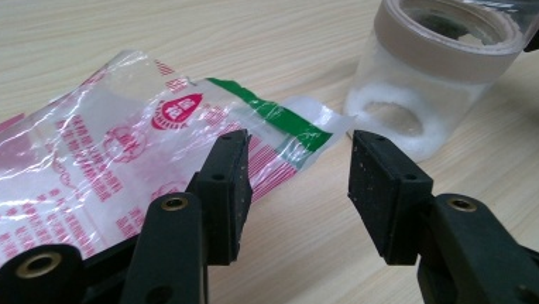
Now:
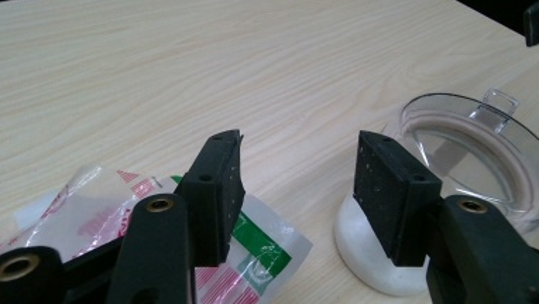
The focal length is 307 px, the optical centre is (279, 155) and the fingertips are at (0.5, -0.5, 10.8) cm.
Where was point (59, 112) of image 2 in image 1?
[91, 41]
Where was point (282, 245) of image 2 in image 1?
[321, 128]
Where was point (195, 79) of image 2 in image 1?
[224, 25]
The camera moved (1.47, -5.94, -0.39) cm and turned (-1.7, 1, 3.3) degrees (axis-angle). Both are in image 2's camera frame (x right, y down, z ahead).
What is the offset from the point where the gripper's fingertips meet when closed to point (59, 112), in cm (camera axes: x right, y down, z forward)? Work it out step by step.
Same point in image 1: (91, 41)
Lens distortion: small
Without the rotation = (91, 41) rotated by (1.7, -1, -3.3) degrees = (75, 41)
Parallax in y = 41 - 112 = -71 px
Pixels from centre = 41 - 155 = -114 px
Depth = (focal length * move down - pixels from centre * move ahead) / parallax = (307 * (-5.94) - (-114) * (-0.39)) / (-71) = (-1823.58 - 44.46) / (-71) = -1868.04 / (-71) = 26.3 cm
Right of the camera = (x - centre x) * depth / focal length = (59 - 279) * 26.3 / 307 = -18.8 cm
Down from the camera = (y - centre y) * depth / focal length = (112 - 155) * 26.3 / 307 = -3.7 cm
From the fingertips = (right, down, depth) - fingertips = (-18.8, -3.7, 26.3) - (0.5, -0.5, 10.8) = (-19.3, -3.2, 15.5) cm
Between the fingers? no
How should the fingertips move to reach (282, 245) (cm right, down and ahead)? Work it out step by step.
Same point in image 1: (321, 128)
Lens distortion: small
Without the rotation = (321, 128) rotated by (1.7, -1, -3.3) degrees = (314, 117)
Parallax in y = 117 - 245 = -128 px
Pixels from centre = 117 - 155 = -38 px
Depth = (focal length * move down - pixels from centre * move ahead) / parallax = (307 * (-5.94) - (-38) * (-0.39)) / (-128) = (-1823.58 - 14.82) / (-128) = -1838.4 / (-128) = 14.4 cm
Right of the camera = (x - centre x) * depth / focal length = (282 - 279) * 14.4 / 307 = 0.1 cm
Down from the camera = (y - centre y) * depth / focal length = (245 - 155) * 14.4 / 307 = 4.2 cm
From the fingertips = (right, down, depth) - fingertips = (0.1, 4.2, 14.4) - (0.5, -0.5, 10.8) = (-0.4, 4.7, 3.6) cm
Between the fingers? no
